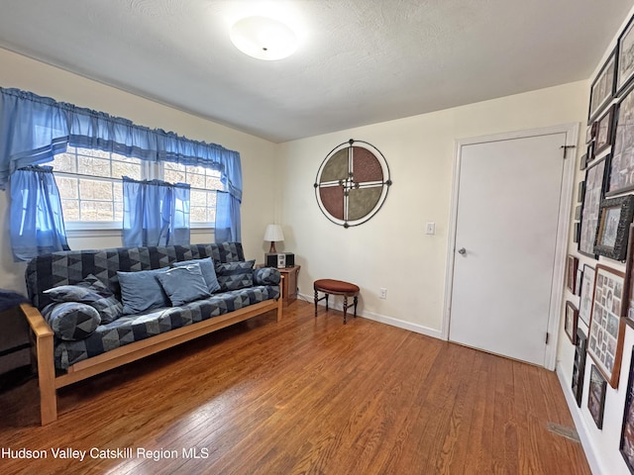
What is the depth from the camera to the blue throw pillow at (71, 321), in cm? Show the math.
Edges: (44, 319), (101, 319)
True size parallel to the image plane ≈ 34.5 cm
Size in pixels = 101 − 44 = 57 px
Focal length ≈ 270 px
Distance = focal length × true size ÷ size in pixels = 270 × 34.5 ÷ 57 = 163.4 cm
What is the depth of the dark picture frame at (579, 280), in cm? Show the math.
Edges: (579, 268), (577, 295)
True size parallel to the image plane ≈ 18.9 cm
Size in pixels = √((579 − 577)² + (295 − 268)²) = 27 px
Distance = focal length × true size ÷ size in pixels = 270 × 18.9 ÷ 27 = 189.0 cm
